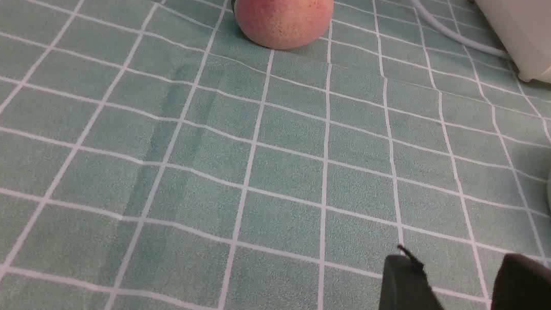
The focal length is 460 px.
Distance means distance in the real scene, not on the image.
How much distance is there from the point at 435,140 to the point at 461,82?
4.11 inches

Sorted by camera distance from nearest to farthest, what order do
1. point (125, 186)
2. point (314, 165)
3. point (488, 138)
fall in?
1. point (125, 186)
2. point (314, 165)
3. point (488, 138)

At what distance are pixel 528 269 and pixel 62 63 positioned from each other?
0.891ft

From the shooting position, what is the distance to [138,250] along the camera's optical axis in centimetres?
21.4

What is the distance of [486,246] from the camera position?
290 mm

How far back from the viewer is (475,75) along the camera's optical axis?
1.464 ft

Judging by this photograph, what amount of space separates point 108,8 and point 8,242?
0.662 feet

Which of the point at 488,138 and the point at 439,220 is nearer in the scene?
the point at 439,220

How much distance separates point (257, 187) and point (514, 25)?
34.2 centimetres

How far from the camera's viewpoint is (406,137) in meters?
0.353

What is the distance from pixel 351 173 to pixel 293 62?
115 millimetres

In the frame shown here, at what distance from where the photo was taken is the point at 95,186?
231mm

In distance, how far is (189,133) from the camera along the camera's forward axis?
27.9cm

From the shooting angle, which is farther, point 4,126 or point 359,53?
point 359,53

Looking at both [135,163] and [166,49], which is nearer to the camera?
[135,163]

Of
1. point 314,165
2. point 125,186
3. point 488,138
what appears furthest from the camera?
point 488,138

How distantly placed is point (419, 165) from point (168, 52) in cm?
19.5

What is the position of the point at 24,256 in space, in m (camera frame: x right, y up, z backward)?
(-0.105, -0.043, -0.195)

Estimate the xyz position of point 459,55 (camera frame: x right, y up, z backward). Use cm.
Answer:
(18.3, 9.9, -46.6)

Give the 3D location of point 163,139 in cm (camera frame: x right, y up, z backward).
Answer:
(-6.5, 0.9, -26.9)

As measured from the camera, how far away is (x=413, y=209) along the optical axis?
29.8cm

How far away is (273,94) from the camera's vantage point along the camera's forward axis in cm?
33.4

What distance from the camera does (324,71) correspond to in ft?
1.245
